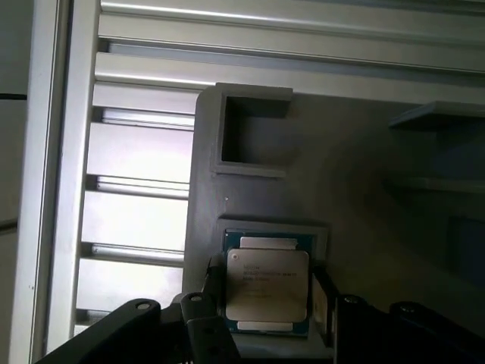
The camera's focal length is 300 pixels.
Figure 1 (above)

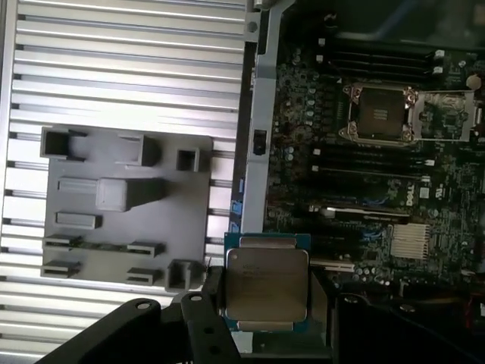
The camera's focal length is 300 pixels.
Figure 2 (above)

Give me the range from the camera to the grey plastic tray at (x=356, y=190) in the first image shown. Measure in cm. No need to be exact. 17
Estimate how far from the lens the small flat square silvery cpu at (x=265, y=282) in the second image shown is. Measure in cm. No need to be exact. 16
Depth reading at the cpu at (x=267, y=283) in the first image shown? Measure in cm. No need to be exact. 16
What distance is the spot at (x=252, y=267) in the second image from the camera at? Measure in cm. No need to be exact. 16
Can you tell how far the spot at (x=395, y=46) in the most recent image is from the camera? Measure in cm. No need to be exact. 38
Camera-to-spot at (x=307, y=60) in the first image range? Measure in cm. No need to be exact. 17
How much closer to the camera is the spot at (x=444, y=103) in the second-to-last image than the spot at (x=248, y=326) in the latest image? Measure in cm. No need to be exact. 3
